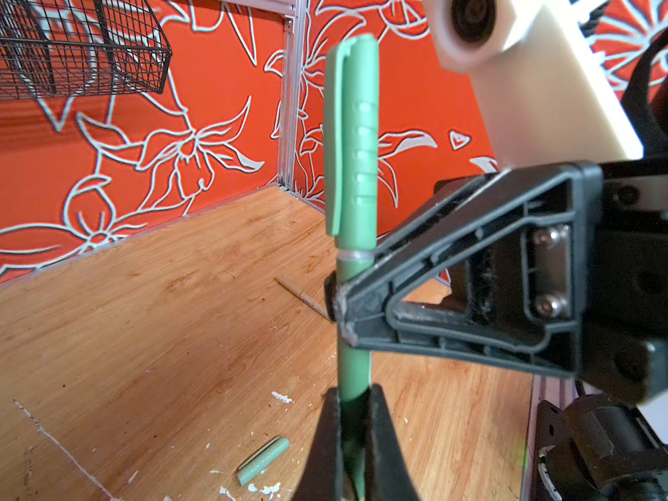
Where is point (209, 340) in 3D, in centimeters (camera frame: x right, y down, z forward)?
(-18.0, 12.1, 42.6)

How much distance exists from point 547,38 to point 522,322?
0.086 metres

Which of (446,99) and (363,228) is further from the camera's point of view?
(446,99)

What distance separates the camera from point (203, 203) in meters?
0.687

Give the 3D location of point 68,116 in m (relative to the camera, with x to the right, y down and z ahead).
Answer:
(-0.395, -0.188, 0.436)

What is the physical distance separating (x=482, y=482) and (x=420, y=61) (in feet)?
2.068

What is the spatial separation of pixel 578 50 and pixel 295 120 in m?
0.752

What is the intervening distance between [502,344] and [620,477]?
31.3 centimetres

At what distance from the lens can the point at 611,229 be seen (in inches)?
3.26

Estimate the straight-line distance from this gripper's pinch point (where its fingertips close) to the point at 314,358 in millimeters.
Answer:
349

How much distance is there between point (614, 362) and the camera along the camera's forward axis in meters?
0.080

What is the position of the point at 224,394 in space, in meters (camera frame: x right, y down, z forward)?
(-0.138, 0.171, 0.374)

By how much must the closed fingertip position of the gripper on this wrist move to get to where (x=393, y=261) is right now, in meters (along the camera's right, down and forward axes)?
(0.014, -0.045, -0.012)

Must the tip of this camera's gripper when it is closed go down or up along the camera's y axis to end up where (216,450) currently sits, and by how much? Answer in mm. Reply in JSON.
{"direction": "down", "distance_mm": 160}

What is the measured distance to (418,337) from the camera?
8.8 centimetres

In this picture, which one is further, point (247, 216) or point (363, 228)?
point (247, 216)

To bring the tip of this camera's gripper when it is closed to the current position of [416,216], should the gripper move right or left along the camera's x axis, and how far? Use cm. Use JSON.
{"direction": "right", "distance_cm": 2.7}

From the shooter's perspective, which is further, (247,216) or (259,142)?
(259,142)

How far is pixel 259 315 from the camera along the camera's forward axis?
1.542 ft

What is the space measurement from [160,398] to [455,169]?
0.602m

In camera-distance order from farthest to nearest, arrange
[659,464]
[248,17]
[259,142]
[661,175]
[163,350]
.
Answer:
[259,142] > [248,17] > [163,350] > [659,464] > [661,175]

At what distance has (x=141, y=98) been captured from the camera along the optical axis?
495mm

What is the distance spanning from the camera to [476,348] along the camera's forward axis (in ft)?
0.298

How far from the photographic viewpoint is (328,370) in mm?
416

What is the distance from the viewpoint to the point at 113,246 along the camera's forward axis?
0.549 m

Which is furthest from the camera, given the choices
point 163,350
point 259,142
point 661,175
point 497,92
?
point 259,142
